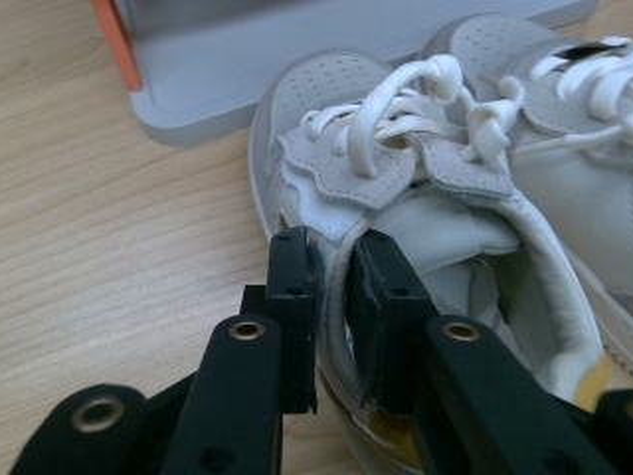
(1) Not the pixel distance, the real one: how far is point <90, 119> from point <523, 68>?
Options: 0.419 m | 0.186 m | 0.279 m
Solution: 0.186 m
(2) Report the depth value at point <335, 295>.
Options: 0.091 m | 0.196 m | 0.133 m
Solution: 0.091 m
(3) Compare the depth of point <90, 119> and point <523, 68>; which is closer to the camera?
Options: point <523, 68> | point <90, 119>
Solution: point <523, 68>
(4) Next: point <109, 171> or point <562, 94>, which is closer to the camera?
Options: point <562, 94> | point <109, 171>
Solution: point <562, 94>
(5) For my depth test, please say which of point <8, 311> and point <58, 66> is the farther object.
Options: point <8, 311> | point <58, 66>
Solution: point <58, 66>
